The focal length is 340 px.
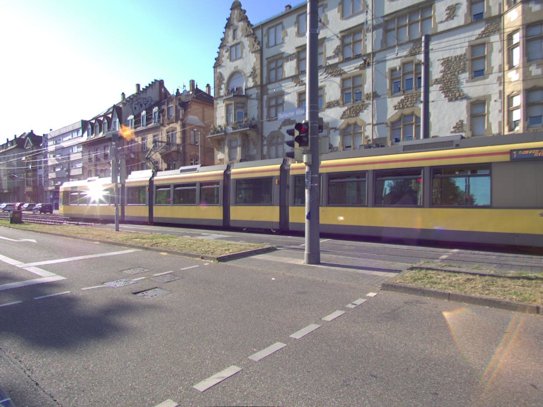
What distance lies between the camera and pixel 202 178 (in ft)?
57.2

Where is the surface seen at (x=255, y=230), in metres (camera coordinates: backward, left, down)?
(-15.54, 0.78, 1.19)

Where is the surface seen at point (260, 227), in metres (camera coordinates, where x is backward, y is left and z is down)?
(-15.07, 0.53, 1.01)

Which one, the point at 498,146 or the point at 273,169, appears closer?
the point at 498,146

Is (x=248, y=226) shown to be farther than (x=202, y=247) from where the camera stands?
Yes

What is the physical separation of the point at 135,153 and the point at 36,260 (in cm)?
4199

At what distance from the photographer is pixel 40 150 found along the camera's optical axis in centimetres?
7191

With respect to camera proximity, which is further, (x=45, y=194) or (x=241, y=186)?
(x=45, y=194)

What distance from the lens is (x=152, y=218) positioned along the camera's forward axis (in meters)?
20.1

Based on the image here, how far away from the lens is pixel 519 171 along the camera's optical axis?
11.6m

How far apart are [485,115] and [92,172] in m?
55.2

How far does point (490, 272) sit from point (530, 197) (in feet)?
14.5

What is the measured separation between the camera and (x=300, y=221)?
546 inches

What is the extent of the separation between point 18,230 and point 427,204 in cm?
2017

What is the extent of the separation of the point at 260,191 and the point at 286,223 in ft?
14.3

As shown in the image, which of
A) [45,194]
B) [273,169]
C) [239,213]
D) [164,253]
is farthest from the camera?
[45,194]

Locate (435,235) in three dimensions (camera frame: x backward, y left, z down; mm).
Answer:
(-10833, -5016, 961)

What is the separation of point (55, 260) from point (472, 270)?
964cm

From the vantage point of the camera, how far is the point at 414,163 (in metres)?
11.3

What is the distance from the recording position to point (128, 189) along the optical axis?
22.0 meters

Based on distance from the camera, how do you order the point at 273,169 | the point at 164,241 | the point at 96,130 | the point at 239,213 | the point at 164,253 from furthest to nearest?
the point at 96,130 → the point at 239,213 → the point at 273,169 → the point at 164,241 → the point at 164,253

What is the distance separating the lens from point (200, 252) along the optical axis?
889 cm

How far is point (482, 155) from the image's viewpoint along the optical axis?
10166mm
